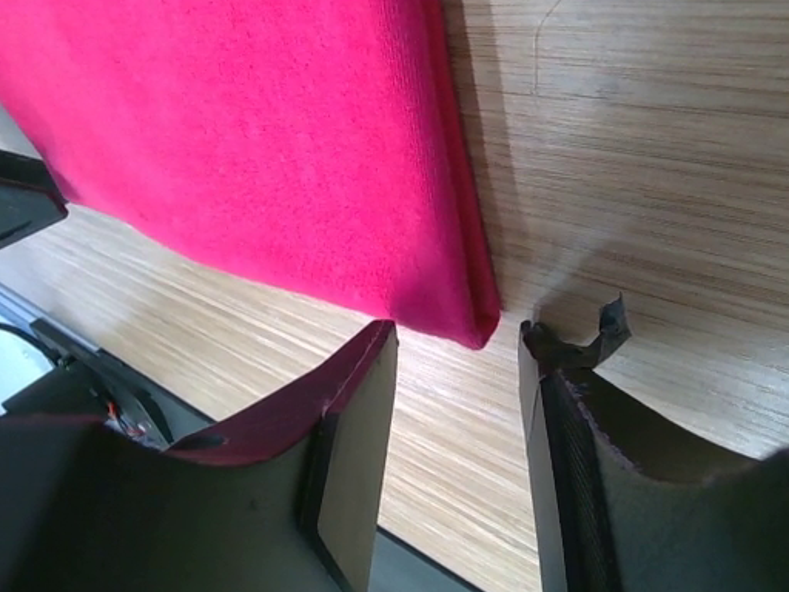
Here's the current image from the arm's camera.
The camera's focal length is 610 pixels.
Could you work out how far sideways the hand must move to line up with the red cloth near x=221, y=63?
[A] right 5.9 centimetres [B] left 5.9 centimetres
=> B
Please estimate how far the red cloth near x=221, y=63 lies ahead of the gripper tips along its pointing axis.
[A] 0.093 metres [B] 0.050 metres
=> B
